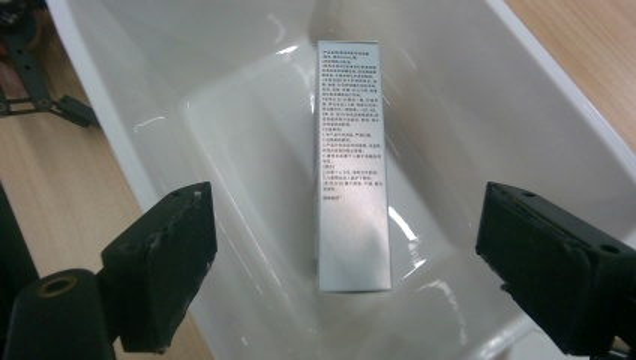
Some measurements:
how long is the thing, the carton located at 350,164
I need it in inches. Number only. 5.3
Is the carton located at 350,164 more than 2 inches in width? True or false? false
